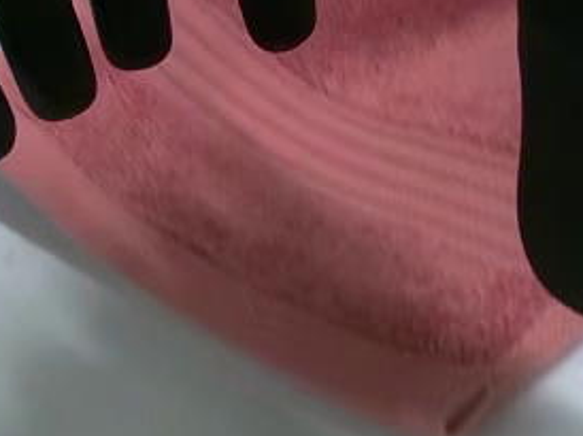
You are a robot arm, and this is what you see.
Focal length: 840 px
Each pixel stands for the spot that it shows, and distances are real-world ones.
The Euclidean distance from point (228,420) to point (15,235) measures 10.0 cm.
Between point (101,269) and point (158,305), the distance is 2.3 cm.
The direct distance between point (250,396) and point (224,375) works out to 0.9 cm.
